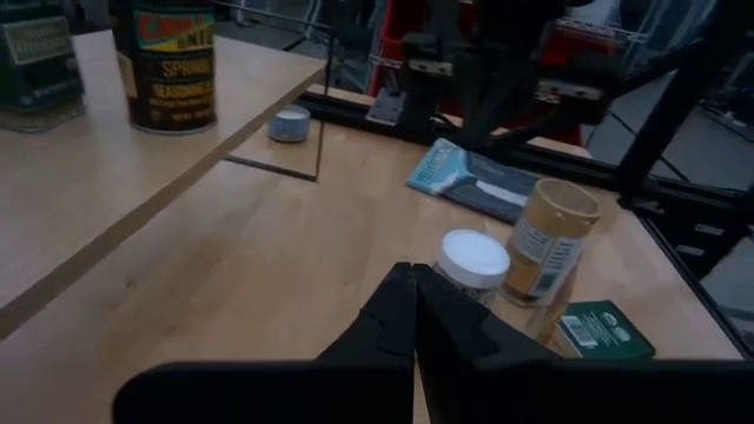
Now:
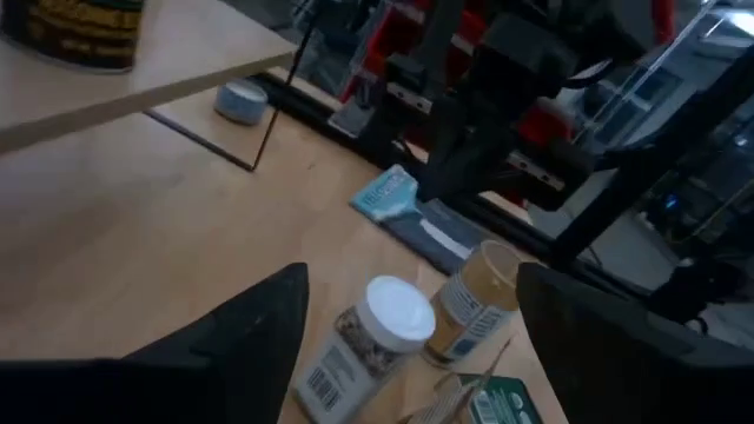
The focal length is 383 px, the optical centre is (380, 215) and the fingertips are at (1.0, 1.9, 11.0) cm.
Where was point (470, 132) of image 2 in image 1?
[495, 78]
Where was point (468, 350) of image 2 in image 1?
[550, 284]
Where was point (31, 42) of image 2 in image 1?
[153, 125]
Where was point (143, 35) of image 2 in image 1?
[215, 93]
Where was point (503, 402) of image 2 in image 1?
[596, 322]
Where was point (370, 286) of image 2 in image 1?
[444, 243]
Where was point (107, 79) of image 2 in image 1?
[205, 134]
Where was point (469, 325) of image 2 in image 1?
[545, 260]
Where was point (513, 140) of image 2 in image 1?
[534, 70]
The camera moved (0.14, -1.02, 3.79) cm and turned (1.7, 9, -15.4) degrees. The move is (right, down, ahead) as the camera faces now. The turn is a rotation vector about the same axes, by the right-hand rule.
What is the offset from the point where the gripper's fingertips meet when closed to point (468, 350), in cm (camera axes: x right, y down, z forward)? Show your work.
Same point in image 1: (550, 284)
Lens distortion: small
Without the rotation = (550, 284) rotated by (-1.7, -9, 15.4) degrees = (459, 325)
Disparity in y = 325 − 350 = -25 px
Pixels from centre = 325 − 215 = 110 px
Depth = (focal length × move down − pixels from centre × move ahead) / disparity = (383 × (-1.02) − 110 × 3.79) / (-25) = (-390.66 − 416.9) / (-25) = -807.56 / (-25) = 32.3 cm
Right of the camera = (x − centre x) × depth / focal length = (468 − 380) × 32.3 / 383 = 7.4 cm
Down from the camera = (y − centre y) × depth / focal length = (350 − 215) × 32.3 / 383 = 11.4 cm
From the fingertips = (right, down, depth) − fingertips = (7.4, 11.4, 32.3) − (1.0, 1.9, 11.0) = (6.4, 9.5, 21.3) cm
Would the fingertips close on that exact spot? no
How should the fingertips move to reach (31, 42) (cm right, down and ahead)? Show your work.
Same point in image 1: (153, 125)
Lens distortion: small
Without the rotation = (153, 125) rotated by (-1.7, -9, 15.4) degrees = (102, 57)
Disparity in x = 102 − 31 = 71 px
Pixels from centre = 102 − 380 = -278 px
Depth = (focal length × move right − pixels from centre × move ahead) / disparity = (383 × 0.14 − (-278) × 3.79) / 71 = (53.62 − (-1053.62)) / 71 = 1107.24 / 71 = 15.6 cm
Right of the camera ≈ -14.4 cm
Down from the camera ≈ -7.1 cm
From the fingertips = (right, down, depth) − fingertips = (-14.4, -7.1, 15.6) − (1.0, 1.9, 11.0) = (-15.4, -9.0, 4.6) cm
Would the fingertips close on that exact spot? no
